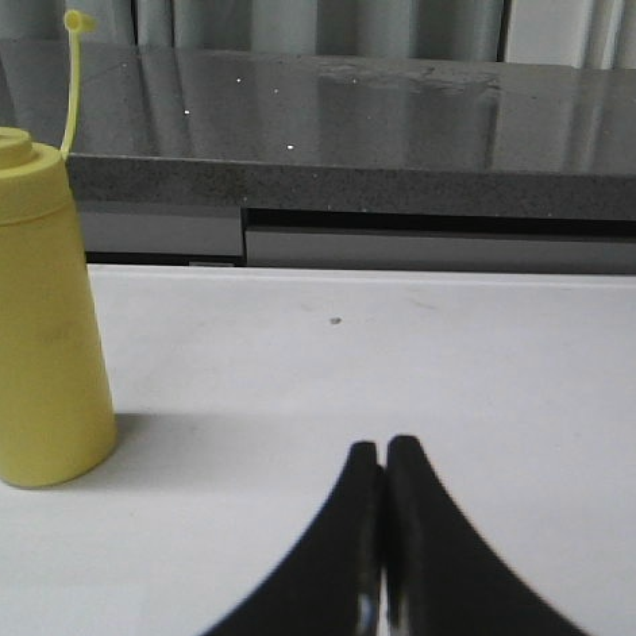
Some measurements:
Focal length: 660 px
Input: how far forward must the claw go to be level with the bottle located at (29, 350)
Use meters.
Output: 0.183 m.
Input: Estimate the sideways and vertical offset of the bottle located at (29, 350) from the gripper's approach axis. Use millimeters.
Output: 167 mm to the left and 55 mm down.
